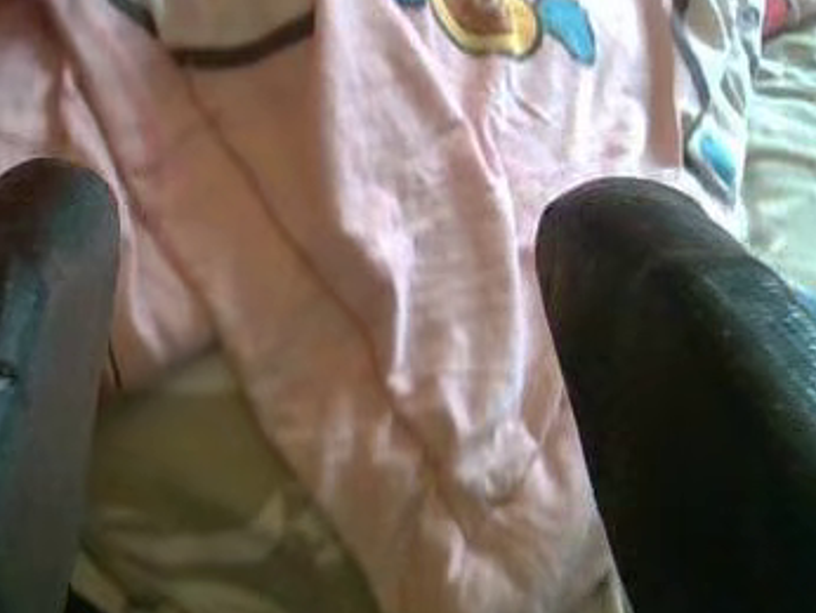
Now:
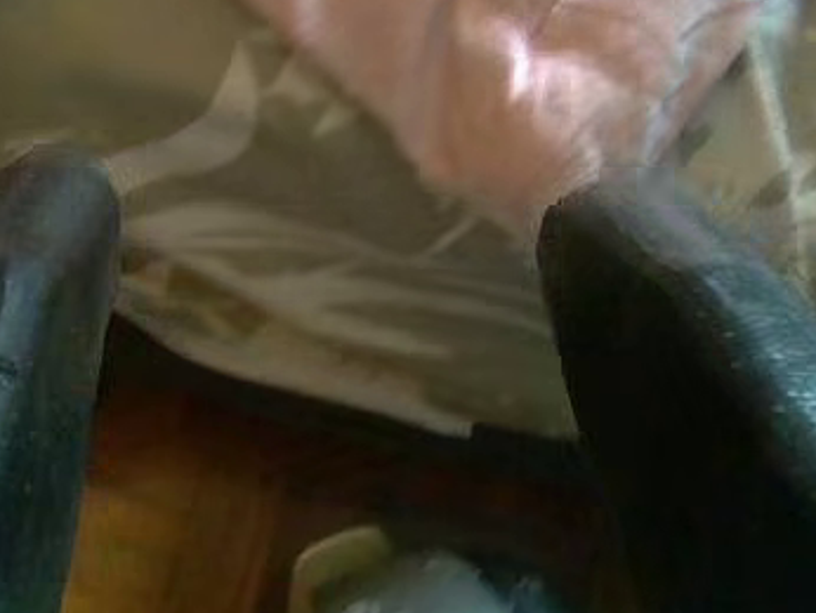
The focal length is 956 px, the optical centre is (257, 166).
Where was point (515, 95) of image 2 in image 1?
[450, 576]
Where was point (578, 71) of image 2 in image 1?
[492, 572]
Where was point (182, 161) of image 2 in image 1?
[218, 553]
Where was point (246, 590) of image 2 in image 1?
out of view
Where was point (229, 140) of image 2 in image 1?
[255, 547]
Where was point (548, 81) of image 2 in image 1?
[472, 573]
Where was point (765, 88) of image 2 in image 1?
[618, 603]
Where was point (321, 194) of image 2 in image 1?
[310, 600]
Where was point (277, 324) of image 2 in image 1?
out of view
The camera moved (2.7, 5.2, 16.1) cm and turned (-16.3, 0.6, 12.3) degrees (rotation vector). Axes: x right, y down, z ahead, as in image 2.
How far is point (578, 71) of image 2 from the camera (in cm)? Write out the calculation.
Match in image 1: (492, 572)
Lens distortion: small
With the camera's turn undone = (492, 572) rotated by (16.3, -0.6, -12.3) degrees = (514, 227)
Shift in y = 227 - 71 = 156 px
Pixels from centre = 227 - 166 = 61 px
Depth = (focal length * move down - pixels from centre * move ahead) / shift = (956 * 5.2 - 61 * 16.1) / 156 = (4971.2 - 982.1) / 156 = 3989.1 / 156 = 25.6 cm
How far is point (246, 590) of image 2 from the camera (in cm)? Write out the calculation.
Match in image 1: out of view, so can't triangulate
Depth by eye ~ 62.3 cm
